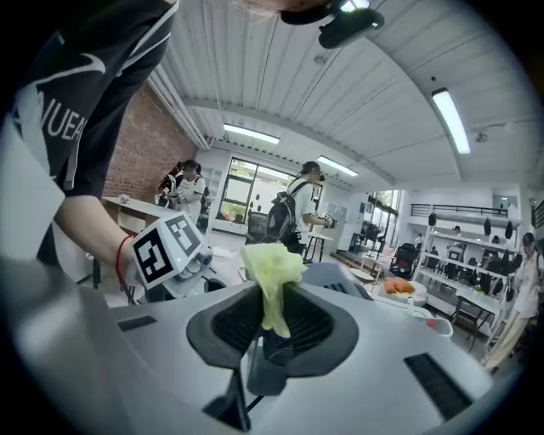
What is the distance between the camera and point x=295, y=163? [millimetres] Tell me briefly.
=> Point x=295, y=163 appears at a camera distance of 4180 mm.
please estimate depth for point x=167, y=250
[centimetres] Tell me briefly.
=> The distance between the lens and point x=167, y=250 is 11.1 cm.
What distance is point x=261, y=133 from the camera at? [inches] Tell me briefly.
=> Relative to the camera, point x=261, y=133 sits at a depth of 91.5 in.
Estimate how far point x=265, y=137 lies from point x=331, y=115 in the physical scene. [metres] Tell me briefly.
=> The distance of point x=331, y=115 from point x=265, y=137 is about 1.343 m.
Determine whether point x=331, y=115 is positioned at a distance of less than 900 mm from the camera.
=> No
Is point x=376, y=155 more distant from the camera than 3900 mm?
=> No
